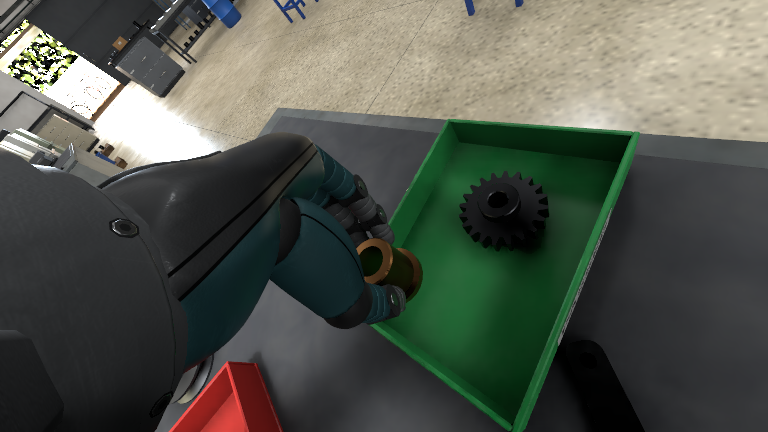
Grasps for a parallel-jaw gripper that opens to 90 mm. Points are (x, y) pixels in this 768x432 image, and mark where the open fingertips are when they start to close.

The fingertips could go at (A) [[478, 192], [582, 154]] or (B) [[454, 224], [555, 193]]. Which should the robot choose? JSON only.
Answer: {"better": "B", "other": "finger_hits_object"}

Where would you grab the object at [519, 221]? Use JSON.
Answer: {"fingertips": [[454, 227], [556, 194]]}

